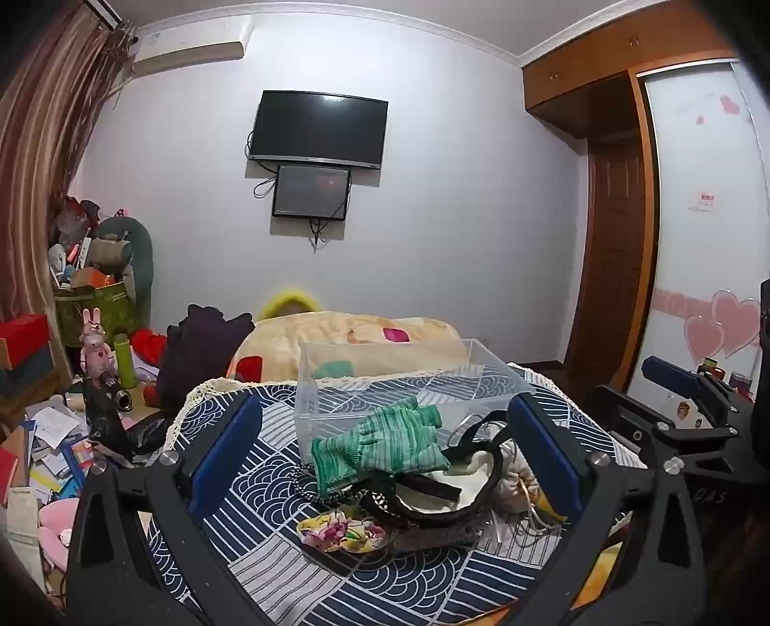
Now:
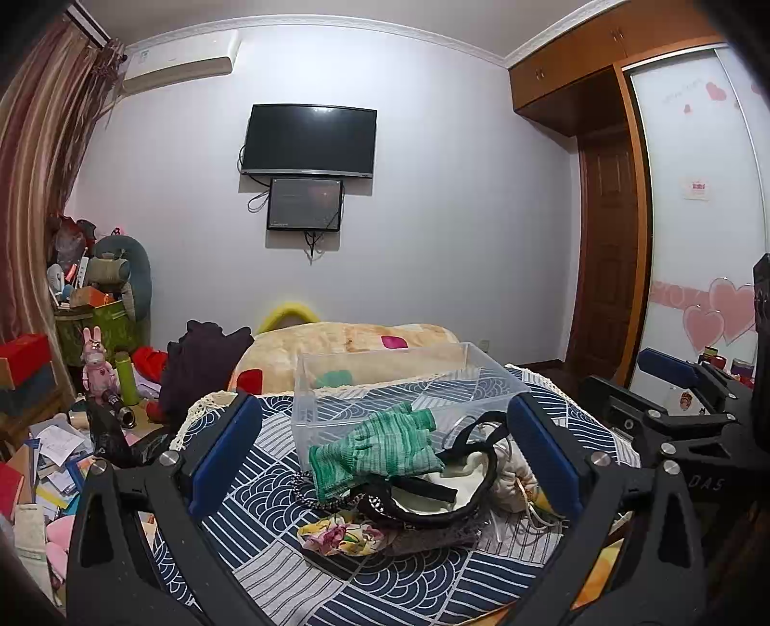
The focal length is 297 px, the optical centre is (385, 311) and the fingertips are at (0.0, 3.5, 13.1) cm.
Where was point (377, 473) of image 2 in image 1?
[382, 469]
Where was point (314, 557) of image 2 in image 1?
[312, 552]
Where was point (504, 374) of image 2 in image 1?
[508, 373]
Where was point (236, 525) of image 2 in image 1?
[233, 517]
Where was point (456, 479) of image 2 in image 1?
[459, 477]
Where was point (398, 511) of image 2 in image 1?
[402, 509]
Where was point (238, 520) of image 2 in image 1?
[236, 512]
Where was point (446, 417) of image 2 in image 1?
[451, 414]
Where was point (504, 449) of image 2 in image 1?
[508, 450]
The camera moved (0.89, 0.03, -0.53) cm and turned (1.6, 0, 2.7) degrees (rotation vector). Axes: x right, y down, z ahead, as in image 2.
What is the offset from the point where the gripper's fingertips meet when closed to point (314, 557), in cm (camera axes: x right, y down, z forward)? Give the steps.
Same point in image 1: (312, 552)
Lens distortion: too large to triangulate
Depth ≈ 17.1 cm
Right of the camera ≈ -5.7 cm
Down from the camera ≈ 19.8 cm
Offset = (right, down, depth) - fingertips = (-5.7, 19.8, 17.1) - (0.0, 3.5, 13.1) = (-5.7, 16.3, 4.0) cm
If I closed now, would that point be between the fingertips? no
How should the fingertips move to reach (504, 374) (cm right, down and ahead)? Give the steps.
Same point in image 1: (508, 373)
Lens distortion: small
Without the rotation = (508, 373) rotated by (-1.6, 0, -2.7) degrees = (512, 376)
Shift in x = 512 - 504 = 8 px, too small to triangulate
Depth ≈ 34.7 cm
Right of the camera ≈ 15.0 cm
Down from the camera ≈ 8.0 cm
Offset = (right, down, depth) - fingertips = (15.0, 8.0, 34.7) - (0.0, 3.5, 13.1) = (15.0, 4.5, 21.6) cm
If I closed now, would that point be between the fingertips? no
